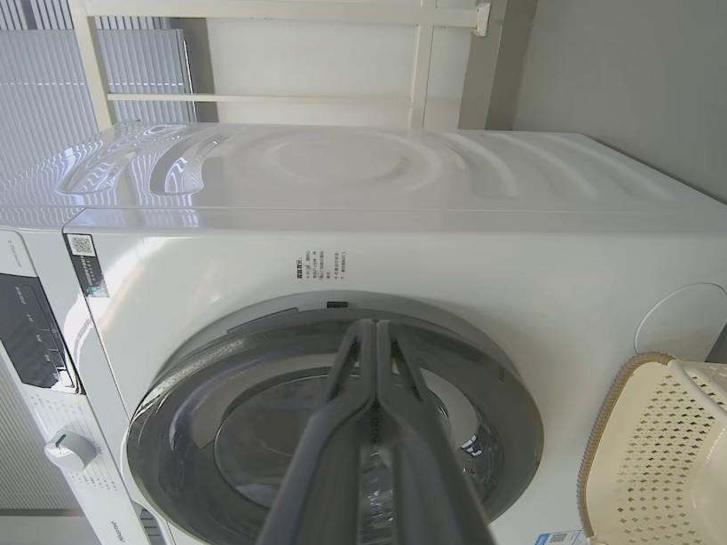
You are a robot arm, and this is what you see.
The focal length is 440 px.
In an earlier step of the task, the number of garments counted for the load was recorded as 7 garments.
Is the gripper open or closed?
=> The gripper appears to be closed, as its fingertips are together.
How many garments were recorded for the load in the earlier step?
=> 7 garments
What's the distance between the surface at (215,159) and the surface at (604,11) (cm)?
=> 67.9 centimeters
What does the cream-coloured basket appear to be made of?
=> The basket appears to be made of plastic.
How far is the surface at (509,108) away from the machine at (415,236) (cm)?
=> 78.3 centimeters
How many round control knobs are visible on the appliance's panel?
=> One round control knob is visible.
